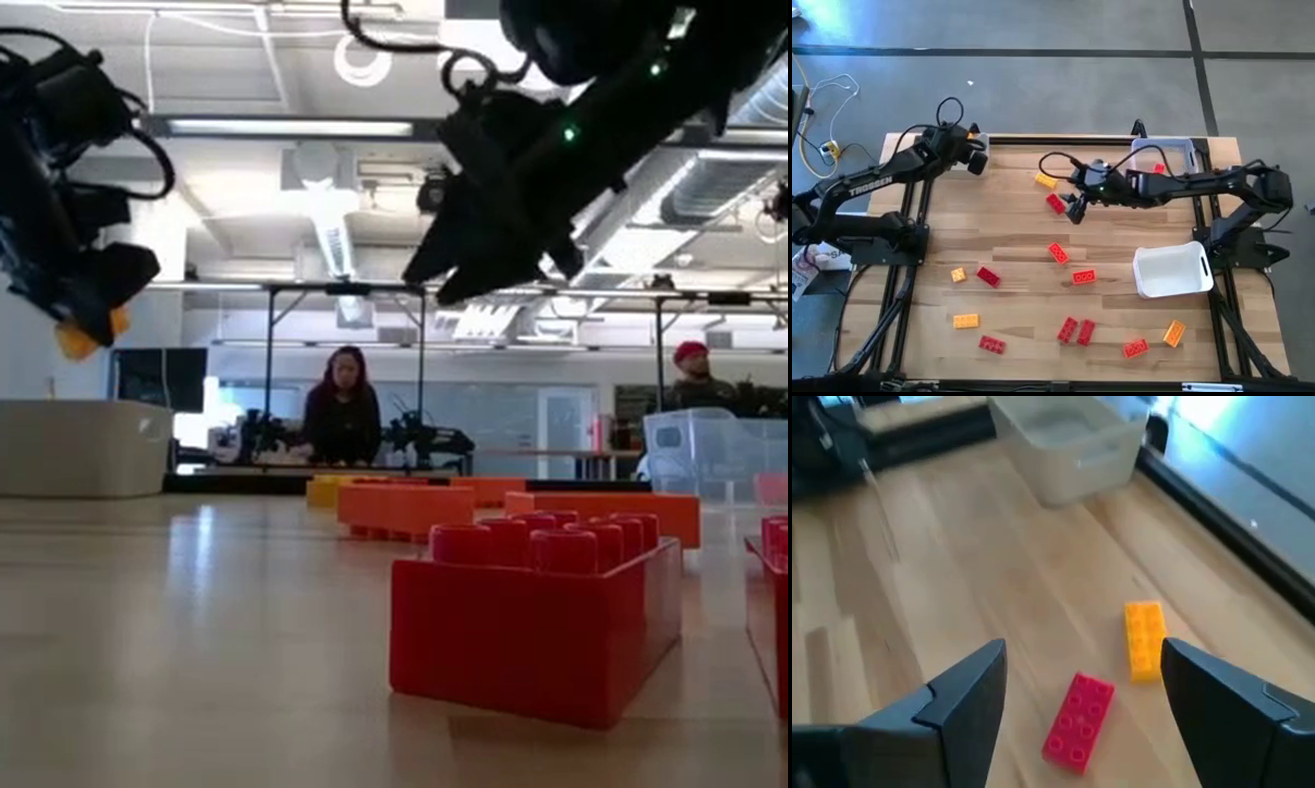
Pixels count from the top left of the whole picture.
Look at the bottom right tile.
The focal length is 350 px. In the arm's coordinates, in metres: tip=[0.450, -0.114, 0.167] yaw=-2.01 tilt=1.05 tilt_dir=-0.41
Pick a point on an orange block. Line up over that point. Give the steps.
Orange block: pixel (1143, 641)
Where the gripper would land: (1083, 772)
Error right in the image: about 0.051 m
Error up in the image: about 0.093 m
Image right, in the arm's axes = (cos(yaw), sin(yaw)) = (cos(-2.01), sin(-2.01)) = (-0.425, -0.905)
Image up, in the arm's axes = (-sin(yaw), cos(yaw)) = (0.905, -0.425)
Move = error right * image right + error up * image up = 0.051 * (-0.425, -0.905) + 0.093 * (0.905, -0.425) = (0.062, -0.086) m
Goal = tip + move = (0.450, -0.114) + (0.062, -0.086) = (0.512, -0.200) m
Length of the move = sqrt(0.062^2 + (-0.086)^2) = 0.106 m
Lined up before moving (within 0.02 m)? 0.106 >= 0.02, so no
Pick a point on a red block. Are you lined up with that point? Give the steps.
Red block: pixel (1079, 718)
Where the gripper would land: (1083, 772)
Error right in the image: about -0.001 m
Error up in the image: about 0.034 m
Image right, in the arm's axes = (cos(yaw), sin(yaw)) = (cos(-2.01), sin(-2.01)) = (-0.425, -0.905)
Image up, in the arm's axes = (-sin(yaw), cos(yaw)) = (0.905, -0.425)
Move = error right * image right + error up * image up = -0.001 * (-0.425, -0.905) + 0.034 * (0.905, -0.425) = (0.031, -0.014) m
Goal = tip + move = (0.450, -0.114) + (0.031, -0.014) = (0.481, -0.128) m
Length of the move = sqrt(0.031^2 + (-0.014)^2) = 0.034 m
Lined up (within 0.02 m)? 0.034 >= 0.02, so no
